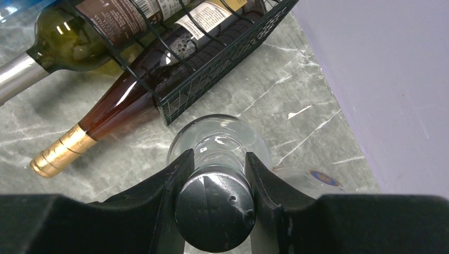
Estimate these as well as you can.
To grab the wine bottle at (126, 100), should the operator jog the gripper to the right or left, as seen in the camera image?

Left.

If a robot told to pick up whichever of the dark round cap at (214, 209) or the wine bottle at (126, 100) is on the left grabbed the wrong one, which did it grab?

The dark round cap.

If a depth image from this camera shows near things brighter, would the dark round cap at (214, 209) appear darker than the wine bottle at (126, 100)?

No.

